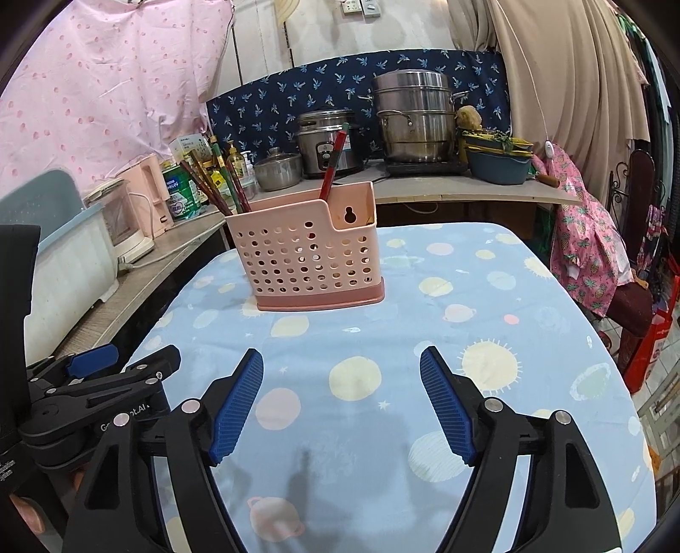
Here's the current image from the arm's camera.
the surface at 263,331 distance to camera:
33.3 cm
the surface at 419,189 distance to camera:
66.8 cm
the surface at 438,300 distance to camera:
32.5 cm
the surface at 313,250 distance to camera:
31.0 cm
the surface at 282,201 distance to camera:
34.1 cm
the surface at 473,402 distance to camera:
7.0 cm
